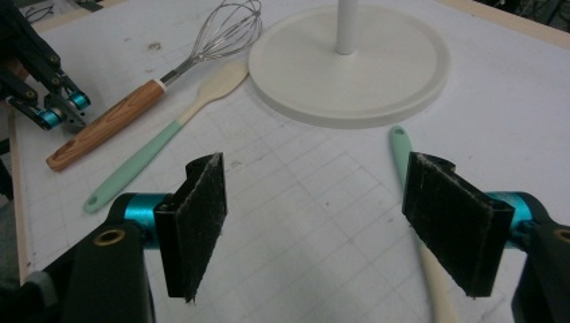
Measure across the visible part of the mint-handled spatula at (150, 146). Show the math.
True span ≈ 20.7 cm
Opposite edges: (83, 207), (243, 63)
Apparent span = √((243 - 83)² + (207 - 63)²) = 215 px
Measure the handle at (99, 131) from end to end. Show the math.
True span ≈ 11.8 cm
Opposite edges: (52, 167), (160, 85)
Apparent span = √((160 - 52)² + (167 - 85)²) = 136 px
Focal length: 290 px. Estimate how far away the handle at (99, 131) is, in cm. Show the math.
Depth = focal length × true span / apparent span = 290 × 11.8 / 136 = 25.2 cm
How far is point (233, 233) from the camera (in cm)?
20.3
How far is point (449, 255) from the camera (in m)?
0.081
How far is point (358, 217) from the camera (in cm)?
20.1
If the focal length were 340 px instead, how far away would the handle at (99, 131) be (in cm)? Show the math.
Depth = focal length × true span / apparent span = 340 × 11.8 / 136 = 29.5 cm
